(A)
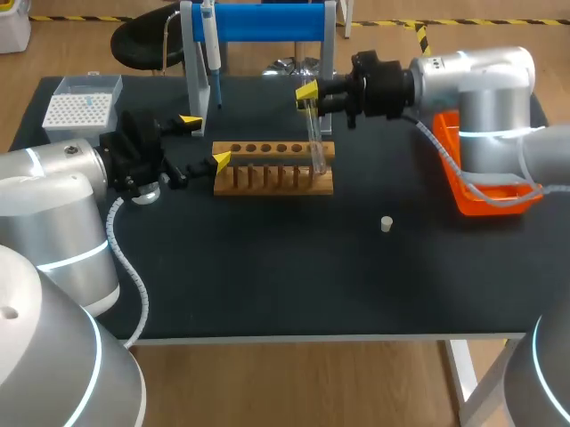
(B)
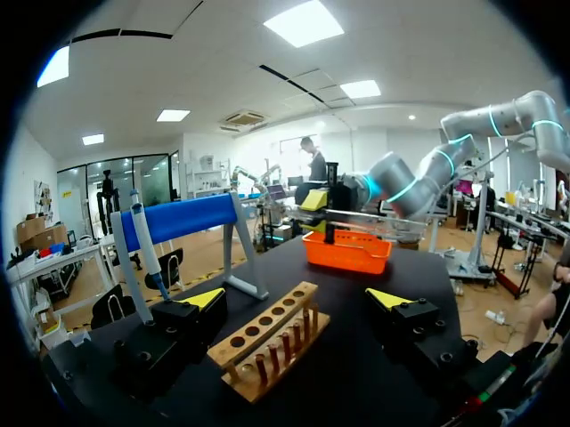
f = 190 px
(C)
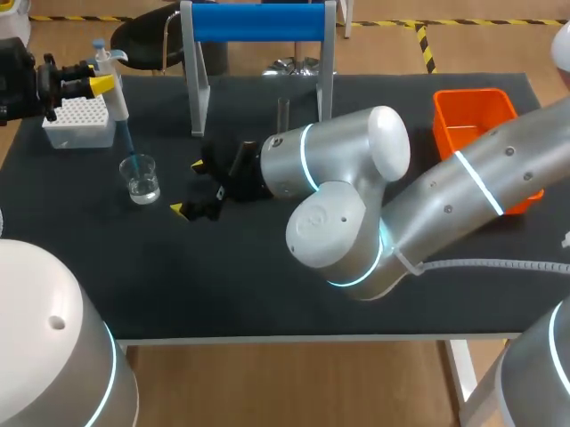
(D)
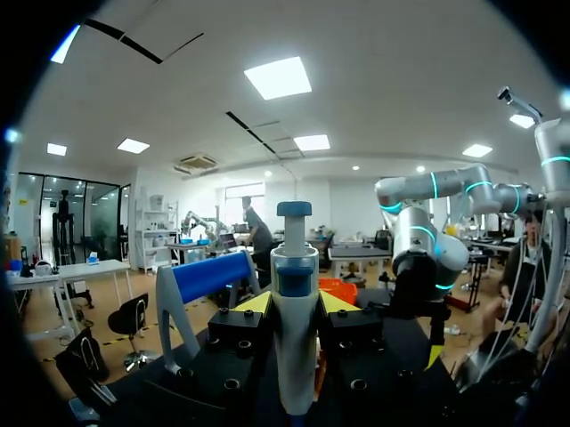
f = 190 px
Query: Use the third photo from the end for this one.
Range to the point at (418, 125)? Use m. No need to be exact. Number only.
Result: 3.6
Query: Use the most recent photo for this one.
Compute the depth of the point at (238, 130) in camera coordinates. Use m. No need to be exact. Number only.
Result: 2.8
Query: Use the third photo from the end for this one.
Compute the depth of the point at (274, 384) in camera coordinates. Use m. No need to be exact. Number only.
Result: 0.2
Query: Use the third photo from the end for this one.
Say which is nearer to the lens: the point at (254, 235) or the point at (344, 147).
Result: point at (254, 235)
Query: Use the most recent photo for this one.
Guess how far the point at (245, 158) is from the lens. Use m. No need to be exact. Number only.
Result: 4.1
